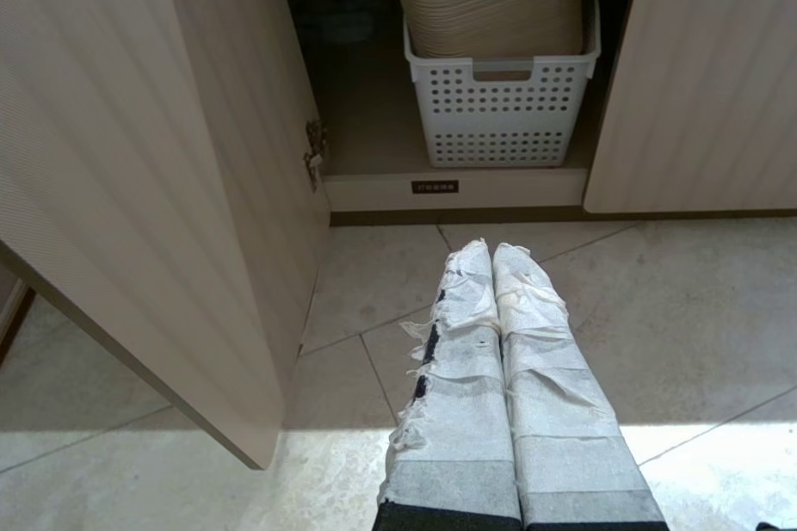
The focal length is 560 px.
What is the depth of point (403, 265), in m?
0.896
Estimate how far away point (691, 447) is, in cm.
71.7
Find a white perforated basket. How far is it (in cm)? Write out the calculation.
Pixel: (498, 121)
Edge pixels: (419, 107), (592, 75)
Size in the image = sqrt((592 - 419)^2 + (107 - 75)^2) = 176 px
Actual size: about 24.2 cm
Depth = focal length * actual size / size in the image = 560 * 24.2 / 176 = 77.0 cm
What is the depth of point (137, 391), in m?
0.792
